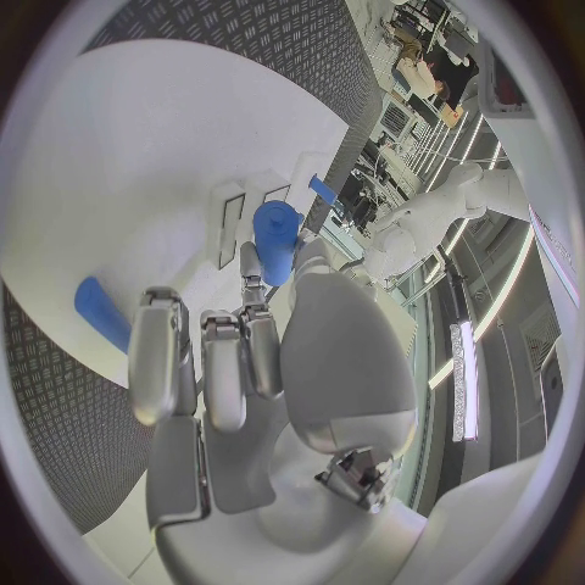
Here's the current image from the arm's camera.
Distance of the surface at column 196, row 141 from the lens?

6.2 cm

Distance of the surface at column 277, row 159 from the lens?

12.6 cm

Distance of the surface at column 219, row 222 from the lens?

9.9 cm

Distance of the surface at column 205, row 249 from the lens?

11.6 cm

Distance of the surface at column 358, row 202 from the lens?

155.4 cm

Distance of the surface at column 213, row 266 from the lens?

14.0 cm

